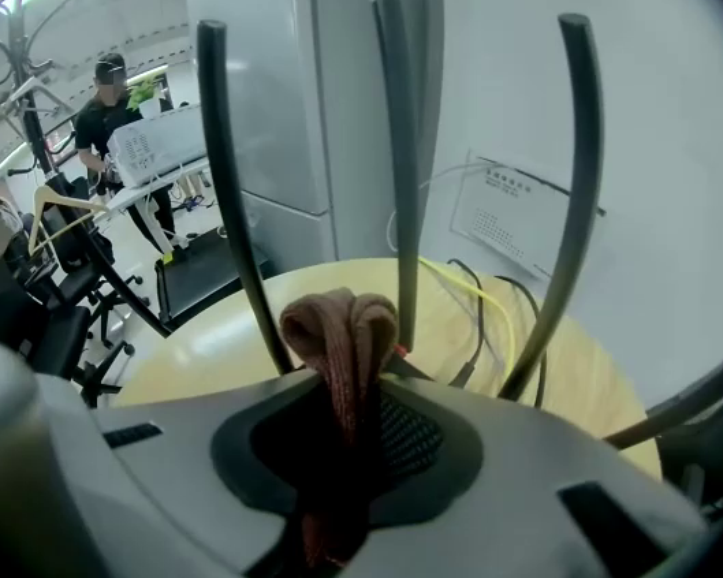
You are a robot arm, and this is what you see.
I'd like the distance from the camera to the surface at 476,122.
Maybe 32.0 centimetres.
What's the depth to the antennas near 223,181?
About 5.8 centimetres.
Give the depth of the folded brown cloth near 338,325 relative to the camera.
Around 9.2 centimetres.
Can you tell me which is farther away, the surface at 540,248 or the surface at 403,237?
The surface at 540,248.
Who is nearer to the camera, the surface at 479,320 or the surface at 295,246?
The surface at 479,320 is nearer.
I'm wondering how far the folded brown cloth near 338,325 is from the antennas near 223,181.
7.5 centimetres
Determine whether the surface at 320,245 is located at a distance greater than 30 centimetres from the camera.
Yes
how far away is the surface at 506,104 from the camera in this shot
Approximately 25.5 centimetres.
